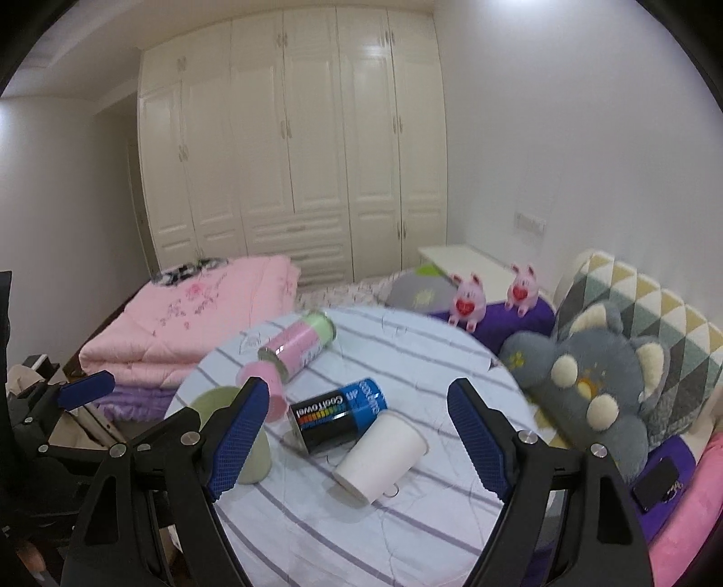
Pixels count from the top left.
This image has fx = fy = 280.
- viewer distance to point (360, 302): 154.3 cm.
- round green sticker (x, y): Not in frame.
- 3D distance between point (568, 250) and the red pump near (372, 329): No red pump in view.
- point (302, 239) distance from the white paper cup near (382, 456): 189.5 cm.
